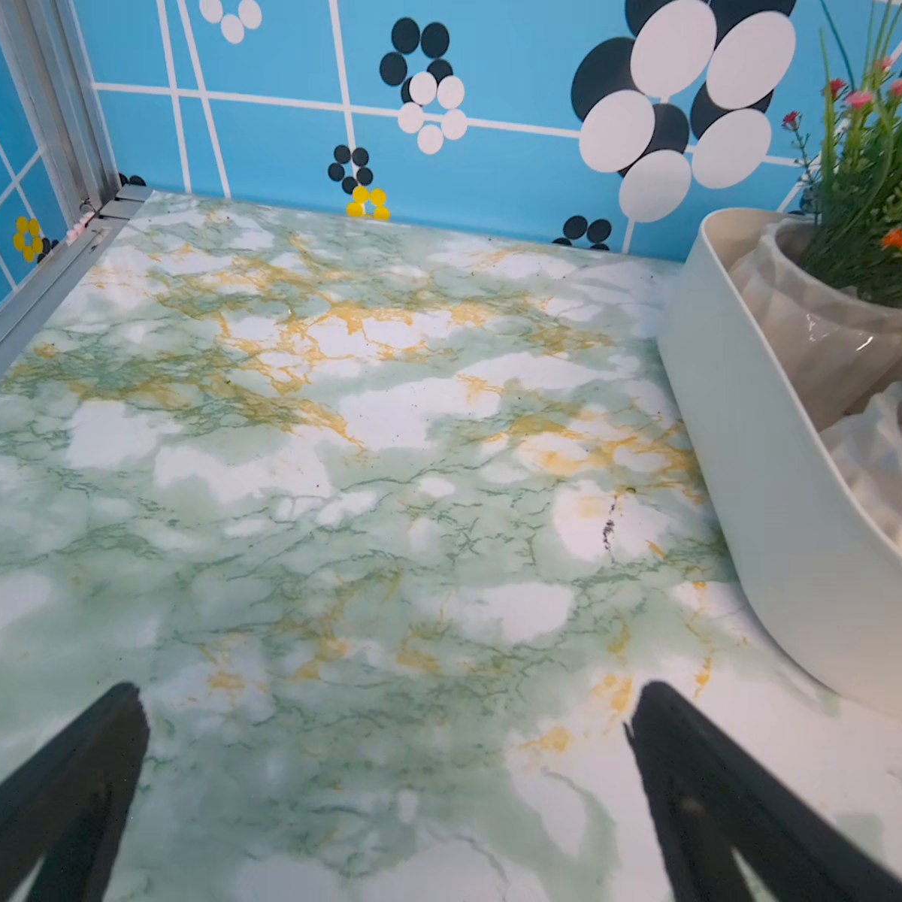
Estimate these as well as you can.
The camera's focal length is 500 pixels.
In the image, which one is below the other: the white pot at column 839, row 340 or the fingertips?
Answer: the fingertips
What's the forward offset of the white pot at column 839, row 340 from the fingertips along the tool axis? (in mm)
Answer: 176 mm
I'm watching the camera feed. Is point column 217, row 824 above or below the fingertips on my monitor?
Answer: below
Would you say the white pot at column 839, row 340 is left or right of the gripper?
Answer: right
